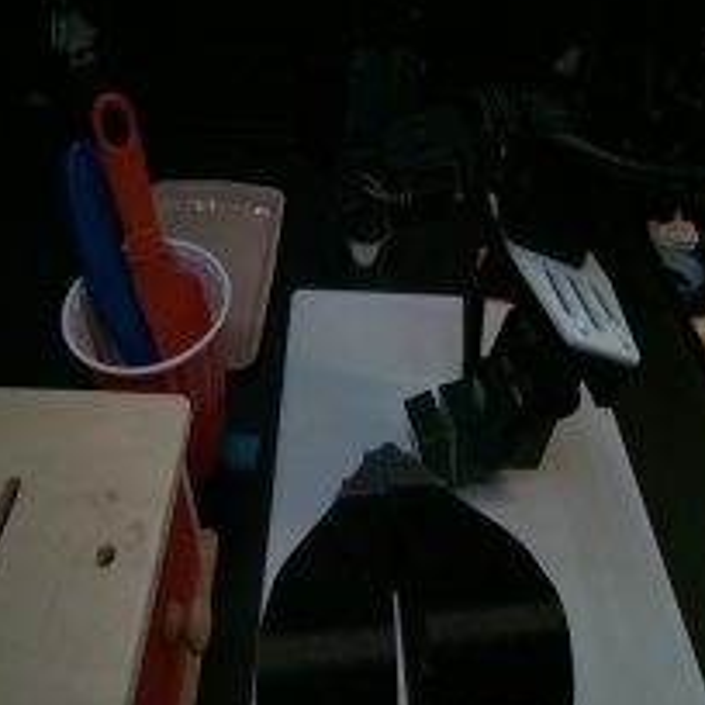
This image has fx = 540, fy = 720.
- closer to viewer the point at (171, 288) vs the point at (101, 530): point at (101, 530)
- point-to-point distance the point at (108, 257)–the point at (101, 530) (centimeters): 16
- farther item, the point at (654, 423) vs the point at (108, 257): point at (654, 423)
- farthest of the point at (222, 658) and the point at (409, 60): point at (409, 60)
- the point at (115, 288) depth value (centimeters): 37
